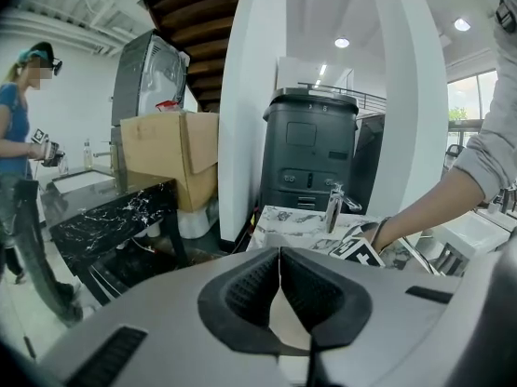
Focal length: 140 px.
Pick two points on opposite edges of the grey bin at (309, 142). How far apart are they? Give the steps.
Actual size ≈ 53.4 cm
Edges: (265, 148), (352, 152)
Apparent size = √((352 - 265)² + (152 - 148)²) = 87 px
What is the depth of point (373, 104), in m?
4.80
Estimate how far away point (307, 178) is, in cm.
81.2
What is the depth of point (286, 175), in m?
0.82
